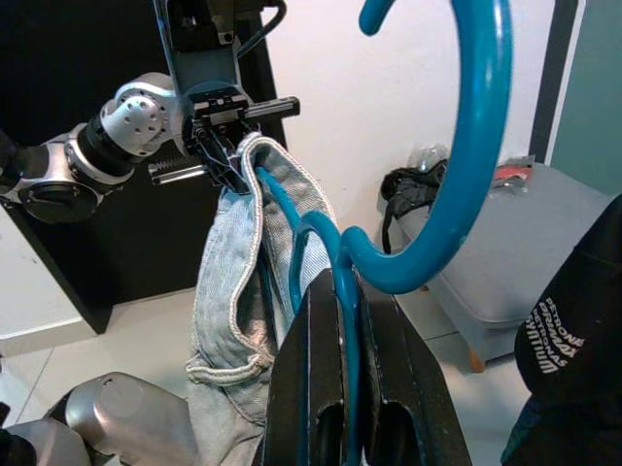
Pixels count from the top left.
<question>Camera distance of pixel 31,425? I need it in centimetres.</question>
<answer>Around 34.1 cm.</answer>
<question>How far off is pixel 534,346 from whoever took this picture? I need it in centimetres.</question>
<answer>Around 49.7 cm.</answer>
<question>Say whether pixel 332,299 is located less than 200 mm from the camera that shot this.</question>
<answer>Yes.</answer>
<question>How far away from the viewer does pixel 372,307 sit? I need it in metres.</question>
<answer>Around 0.078 m.</answer>
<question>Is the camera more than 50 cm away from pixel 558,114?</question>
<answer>Yes.</answer>
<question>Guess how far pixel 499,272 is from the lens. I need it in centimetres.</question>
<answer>Around 89.0 cm.</answer>
